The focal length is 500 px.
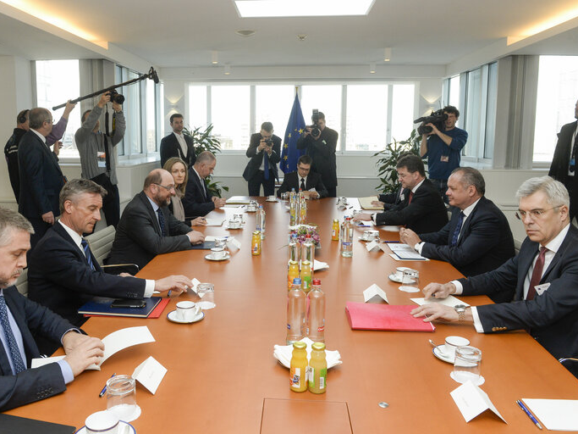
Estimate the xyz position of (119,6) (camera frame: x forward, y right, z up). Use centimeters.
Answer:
(510, -174, 216)

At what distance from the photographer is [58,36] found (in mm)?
5545

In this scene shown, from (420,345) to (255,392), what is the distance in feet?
2.33

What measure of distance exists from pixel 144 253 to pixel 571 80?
6.91 metres

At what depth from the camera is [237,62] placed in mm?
9025

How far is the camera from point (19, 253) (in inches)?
68.9

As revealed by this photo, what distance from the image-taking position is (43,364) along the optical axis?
1.60m

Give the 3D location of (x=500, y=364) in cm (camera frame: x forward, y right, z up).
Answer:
(176, 73, -51)

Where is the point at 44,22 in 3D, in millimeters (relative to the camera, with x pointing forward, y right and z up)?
(5290, -2616, 2077)

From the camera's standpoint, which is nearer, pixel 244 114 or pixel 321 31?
pixel 321 31

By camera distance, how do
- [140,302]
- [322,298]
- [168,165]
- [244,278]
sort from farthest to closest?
[168,165] → [244,278] → [140,302] → [322,298]

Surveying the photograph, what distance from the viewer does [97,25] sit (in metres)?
5.98

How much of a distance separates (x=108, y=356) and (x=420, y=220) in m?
3.37

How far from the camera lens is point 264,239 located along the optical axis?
3.84m

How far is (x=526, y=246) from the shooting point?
2.54 m

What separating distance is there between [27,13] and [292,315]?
4.74m

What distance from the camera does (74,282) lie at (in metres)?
2.39

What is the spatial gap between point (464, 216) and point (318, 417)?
2468 mm

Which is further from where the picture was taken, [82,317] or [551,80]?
[551,80]

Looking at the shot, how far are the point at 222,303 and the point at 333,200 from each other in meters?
4.15

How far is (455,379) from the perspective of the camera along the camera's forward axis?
5.37 ft

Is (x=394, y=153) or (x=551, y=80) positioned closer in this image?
(x=551, y=80)

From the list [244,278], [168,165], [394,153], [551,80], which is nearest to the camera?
[244,278]
